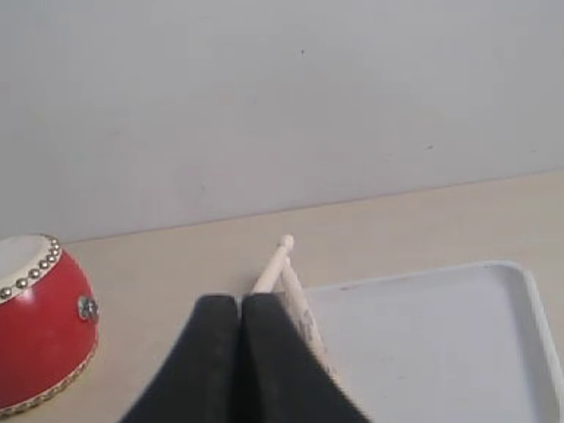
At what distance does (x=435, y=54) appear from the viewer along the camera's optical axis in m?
0.651

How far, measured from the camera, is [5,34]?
74.8 cm

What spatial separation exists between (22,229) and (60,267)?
1.153 ft

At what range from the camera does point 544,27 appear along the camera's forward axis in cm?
61.7

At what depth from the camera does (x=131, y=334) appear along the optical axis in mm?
639

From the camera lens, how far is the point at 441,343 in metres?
0.505

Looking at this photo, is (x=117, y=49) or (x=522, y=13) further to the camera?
(x=117, y=49)

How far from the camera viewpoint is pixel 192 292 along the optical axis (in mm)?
676

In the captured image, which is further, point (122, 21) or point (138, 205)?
point (138, 205)

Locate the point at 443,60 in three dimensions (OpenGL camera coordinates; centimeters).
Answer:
(14.5, 13.6, -65.3)

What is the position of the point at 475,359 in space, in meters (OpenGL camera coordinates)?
(0.122, -0.093, -0.481)

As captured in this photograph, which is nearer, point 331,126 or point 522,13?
point 522,13

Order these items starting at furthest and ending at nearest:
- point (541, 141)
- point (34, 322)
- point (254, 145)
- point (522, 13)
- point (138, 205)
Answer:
point (138, 205)
point (254, 145)
point (541, 141)
point (522, 13)
point (34, 322)

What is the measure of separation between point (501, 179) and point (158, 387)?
65.3cm

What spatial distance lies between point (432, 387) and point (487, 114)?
296 mm

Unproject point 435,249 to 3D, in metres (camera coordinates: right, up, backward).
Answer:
(0.128, -0.031, -0.621)

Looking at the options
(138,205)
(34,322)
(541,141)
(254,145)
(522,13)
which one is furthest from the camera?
(138,205)

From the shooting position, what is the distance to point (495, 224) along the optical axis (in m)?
0.629

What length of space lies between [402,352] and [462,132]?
260 mm

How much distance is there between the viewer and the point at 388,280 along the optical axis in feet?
1.924

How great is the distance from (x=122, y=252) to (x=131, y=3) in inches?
10.97

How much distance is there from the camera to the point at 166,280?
0.713 meters

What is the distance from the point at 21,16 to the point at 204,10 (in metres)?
0.206
